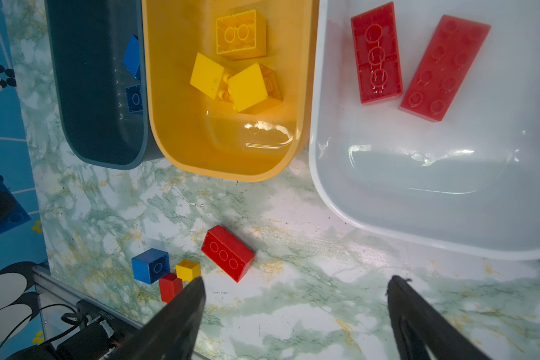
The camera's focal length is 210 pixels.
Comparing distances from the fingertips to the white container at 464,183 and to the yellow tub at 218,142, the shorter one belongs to the white container.
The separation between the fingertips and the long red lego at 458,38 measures 7.4 in.
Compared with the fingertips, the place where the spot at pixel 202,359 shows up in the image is lower.
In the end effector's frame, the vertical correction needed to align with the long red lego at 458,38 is 3.9 in up.
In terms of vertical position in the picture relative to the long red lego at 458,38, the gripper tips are further down.
